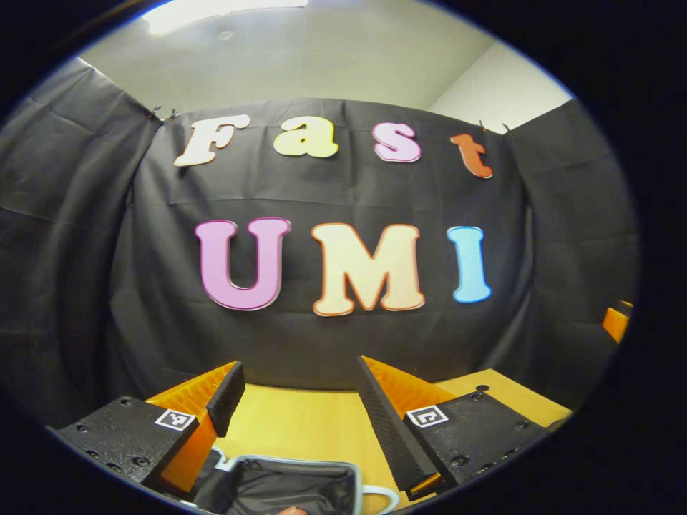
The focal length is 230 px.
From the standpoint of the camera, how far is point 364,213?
25.99 inches

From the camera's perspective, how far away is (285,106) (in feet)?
2.415

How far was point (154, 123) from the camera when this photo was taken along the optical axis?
60.8 cm

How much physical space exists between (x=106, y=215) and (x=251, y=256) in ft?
1.998

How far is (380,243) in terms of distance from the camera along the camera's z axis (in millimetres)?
640

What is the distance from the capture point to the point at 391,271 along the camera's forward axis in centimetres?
63.2

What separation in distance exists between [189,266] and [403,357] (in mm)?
740

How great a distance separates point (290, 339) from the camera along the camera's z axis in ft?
1.960

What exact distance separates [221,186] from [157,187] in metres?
0.296

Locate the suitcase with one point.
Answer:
[298, 467]

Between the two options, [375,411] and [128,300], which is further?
[128,300]

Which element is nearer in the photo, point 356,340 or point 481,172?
point 356,340

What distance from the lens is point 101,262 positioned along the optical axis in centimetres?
45.6

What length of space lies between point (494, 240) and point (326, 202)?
60.7 centimetres

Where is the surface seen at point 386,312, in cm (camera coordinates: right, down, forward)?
(12.3, 17.3, 61.7)

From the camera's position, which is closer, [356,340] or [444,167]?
[356,340]

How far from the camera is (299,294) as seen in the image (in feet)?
1.985

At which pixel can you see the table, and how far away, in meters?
[305,421], 0.439 meters

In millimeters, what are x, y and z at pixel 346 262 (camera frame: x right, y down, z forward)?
(7, 14, 620)

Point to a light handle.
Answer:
(381,495)
